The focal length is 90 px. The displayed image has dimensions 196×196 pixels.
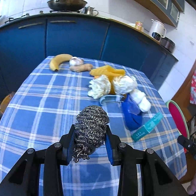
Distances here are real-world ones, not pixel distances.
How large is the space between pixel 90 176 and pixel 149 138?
0.551 ft

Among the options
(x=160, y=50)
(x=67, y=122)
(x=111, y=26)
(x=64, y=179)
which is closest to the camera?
(x=64, y=179)

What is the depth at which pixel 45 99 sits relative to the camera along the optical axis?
0.21 m

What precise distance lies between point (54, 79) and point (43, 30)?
38.1 centimetres

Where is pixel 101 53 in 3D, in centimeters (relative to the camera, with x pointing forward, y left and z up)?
(62.5, -2.8, 32.5)

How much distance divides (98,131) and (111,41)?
2.141 ft

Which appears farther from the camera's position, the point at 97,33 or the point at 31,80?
the point at 97,33

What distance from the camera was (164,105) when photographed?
322 millimetres

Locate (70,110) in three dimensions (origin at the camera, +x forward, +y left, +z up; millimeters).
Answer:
(205, 61, -28)

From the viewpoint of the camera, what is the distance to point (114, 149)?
0.238ft

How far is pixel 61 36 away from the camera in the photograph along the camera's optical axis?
1.430ft

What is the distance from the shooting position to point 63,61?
0.36 meters

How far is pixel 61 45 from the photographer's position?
478mm

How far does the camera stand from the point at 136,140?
0.18 metres

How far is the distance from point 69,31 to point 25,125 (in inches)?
21.31

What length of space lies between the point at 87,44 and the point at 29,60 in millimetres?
398

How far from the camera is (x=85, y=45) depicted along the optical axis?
1.783 feet

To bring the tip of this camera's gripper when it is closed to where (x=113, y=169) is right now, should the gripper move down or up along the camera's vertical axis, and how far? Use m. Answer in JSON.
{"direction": "down", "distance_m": 0.087}

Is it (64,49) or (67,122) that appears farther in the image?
(64,49)

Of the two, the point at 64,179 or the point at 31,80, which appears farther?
the point at 31,80

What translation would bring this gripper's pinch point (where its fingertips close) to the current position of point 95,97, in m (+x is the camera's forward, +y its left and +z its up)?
(0.100, -0.004, 0.044)

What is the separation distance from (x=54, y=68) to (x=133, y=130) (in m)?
0.31

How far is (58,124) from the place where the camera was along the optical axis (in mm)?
172

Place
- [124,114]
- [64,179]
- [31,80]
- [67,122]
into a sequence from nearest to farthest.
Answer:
[64,179]
[67,122]
[124,114]
[31,80]

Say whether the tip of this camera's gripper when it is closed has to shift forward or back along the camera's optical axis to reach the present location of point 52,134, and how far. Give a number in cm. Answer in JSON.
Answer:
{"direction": "forward", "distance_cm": 2.5}

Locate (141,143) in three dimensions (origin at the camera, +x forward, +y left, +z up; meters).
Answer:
(0.183, -0.104, -0.104)

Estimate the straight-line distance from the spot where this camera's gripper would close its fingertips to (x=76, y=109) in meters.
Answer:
0.09
